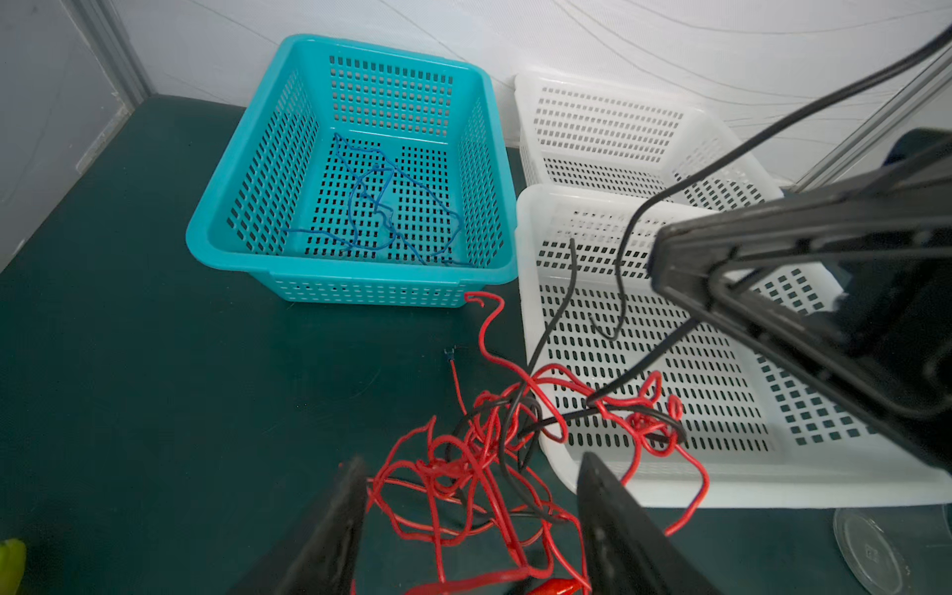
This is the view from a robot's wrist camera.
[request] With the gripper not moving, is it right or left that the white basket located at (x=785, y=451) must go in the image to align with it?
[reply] left
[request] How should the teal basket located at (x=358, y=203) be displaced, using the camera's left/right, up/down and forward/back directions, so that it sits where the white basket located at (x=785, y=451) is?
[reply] 0.470 m right; 0.260 m down; 0.085 m back
